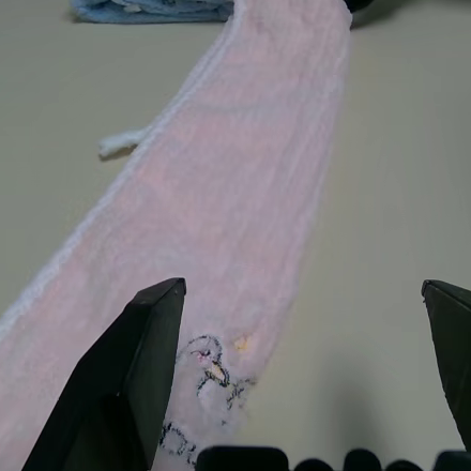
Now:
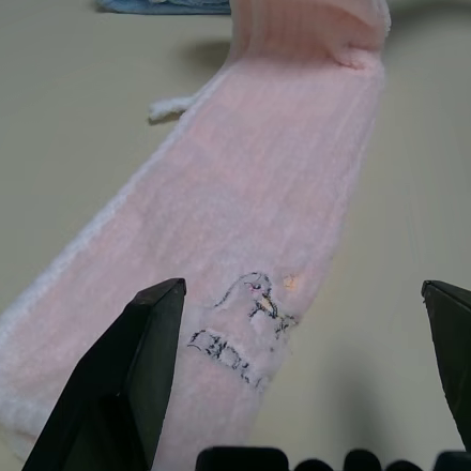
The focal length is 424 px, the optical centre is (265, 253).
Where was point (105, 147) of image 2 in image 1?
[52, 189]
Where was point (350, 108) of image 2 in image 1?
[309, 136]
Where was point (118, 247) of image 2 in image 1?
[61, 310]
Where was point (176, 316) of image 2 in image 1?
on the gripper
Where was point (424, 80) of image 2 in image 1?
[385, 102]
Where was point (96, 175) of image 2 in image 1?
[42, 222]
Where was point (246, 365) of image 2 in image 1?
[193, 448]
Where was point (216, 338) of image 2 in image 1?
hidden
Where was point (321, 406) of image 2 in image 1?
out of view
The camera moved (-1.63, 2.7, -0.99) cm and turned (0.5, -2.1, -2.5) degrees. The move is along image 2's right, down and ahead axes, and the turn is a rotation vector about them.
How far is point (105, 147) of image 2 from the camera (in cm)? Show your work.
In image 1: (52, 189)
Lens distortion: small
With the camera's turn undone = (52, 189) rotated by (-0.5, 2.1, 2.5) degrees = (74, 185)
Disparity in y = 185 − 147 = 38 px
Pixels from centre = 185 − 253 = -68 px
Depth = (focal length × move down − pixels from centre × move ahead) ÷ disparity = (424 × 2.7 − (-68) × (-0.99)) ÷ 38 = (1144.8 − 67.32) ÷ 38 = 1077.48 ÷ 38 = 28.4 cm
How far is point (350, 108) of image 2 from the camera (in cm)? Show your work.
In image 1: (309, 136)
Lens distortion: small
With the camera's turn undone = (309, 136) rotated by (-0.5, 2.1, 2.5) degrees = (330, 142)
Disparity in y = 142 − 108 = 34 px
Pixels from centre = 142 − 253 = -111 px
Depth = (focal length × move down − pixels from centre × move ahead) ÷ disparity = (424 × 2.7 − (-111) × (-0.99)) ÷ 34 = (1144.8 − 109.89) ÷ 34 = 1034.91 ÷ 34 = 30.4 cm
